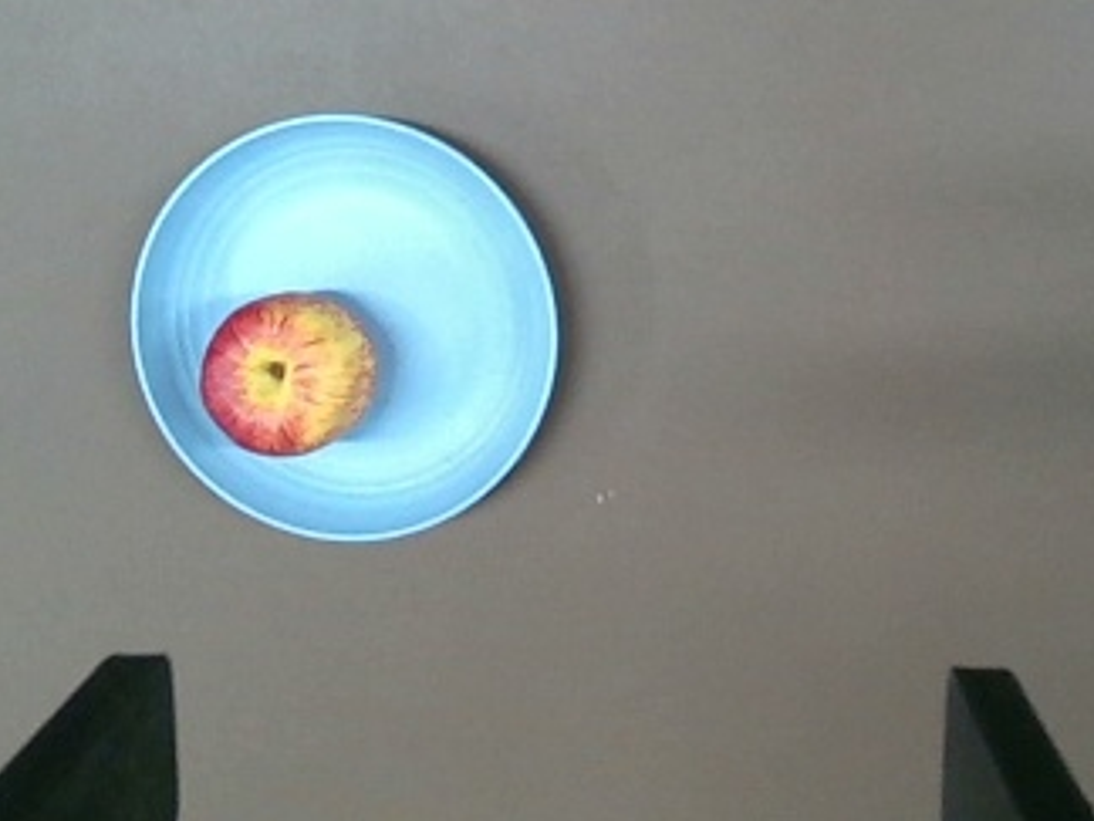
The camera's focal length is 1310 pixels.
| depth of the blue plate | 61.3 cm |
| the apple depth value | 56.2 cm |
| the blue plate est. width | 19.9 cm |
